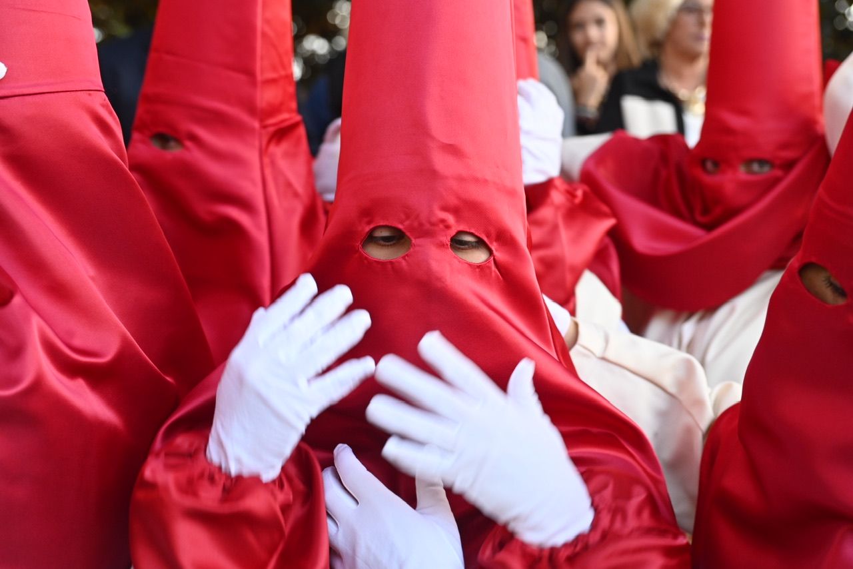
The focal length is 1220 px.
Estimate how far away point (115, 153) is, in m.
1.009
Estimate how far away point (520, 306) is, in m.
0.982
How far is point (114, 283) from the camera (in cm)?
100.5
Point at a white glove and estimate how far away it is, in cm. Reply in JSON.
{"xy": [483, 443], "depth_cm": 90.4}
